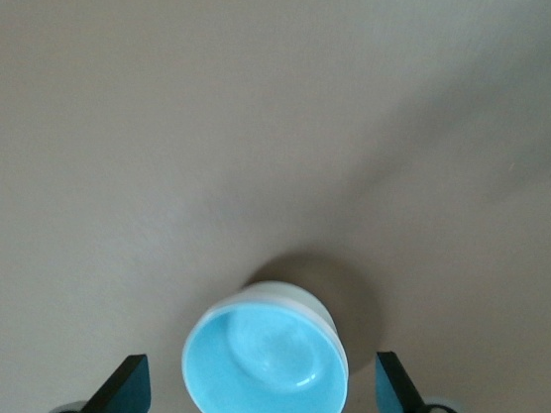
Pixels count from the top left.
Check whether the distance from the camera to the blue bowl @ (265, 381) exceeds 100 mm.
yes
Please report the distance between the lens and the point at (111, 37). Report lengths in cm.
29 cm
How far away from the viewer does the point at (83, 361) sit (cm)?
37 cm
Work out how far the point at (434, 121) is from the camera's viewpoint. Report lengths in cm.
25 cm
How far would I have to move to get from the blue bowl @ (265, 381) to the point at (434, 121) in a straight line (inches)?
9 in
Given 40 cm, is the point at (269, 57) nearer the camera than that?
yes
